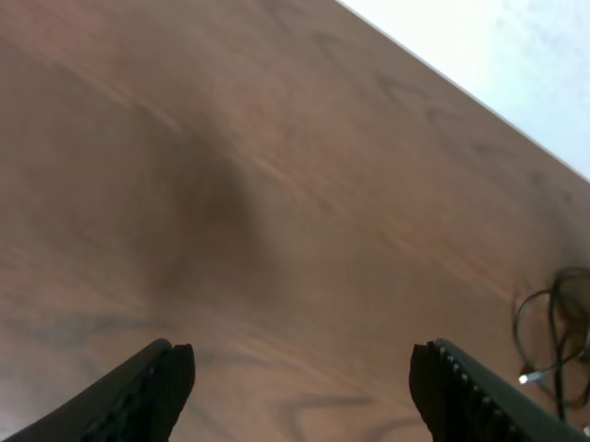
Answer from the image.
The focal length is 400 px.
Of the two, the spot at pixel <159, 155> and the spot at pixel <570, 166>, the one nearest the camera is the spot at pixel <159, 155>.
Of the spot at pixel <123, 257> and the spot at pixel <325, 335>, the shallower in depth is the spot at pixel <123, 257>.
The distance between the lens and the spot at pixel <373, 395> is 41.1 centimetres.
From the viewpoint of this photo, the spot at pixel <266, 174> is 44.5 centimetres away.
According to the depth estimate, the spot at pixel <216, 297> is 37.5 centimetres from the camera.
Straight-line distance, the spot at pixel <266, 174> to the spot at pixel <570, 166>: 64.7 centimetres.
